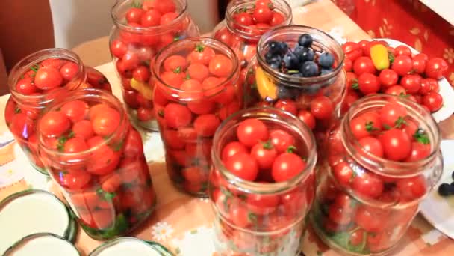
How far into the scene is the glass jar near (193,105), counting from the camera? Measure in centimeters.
about 57.0 cm
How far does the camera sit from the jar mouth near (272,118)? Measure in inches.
about 22.0 in
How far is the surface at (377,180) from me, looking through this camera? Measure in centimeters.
about 52.9 cm
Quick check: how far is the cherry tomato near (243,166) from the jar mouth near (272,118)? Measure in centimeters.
about 6.4 cm
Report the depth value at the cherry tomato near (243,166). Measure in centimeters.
about 51.3 cm
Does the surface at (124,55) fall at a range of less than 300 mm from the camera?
no
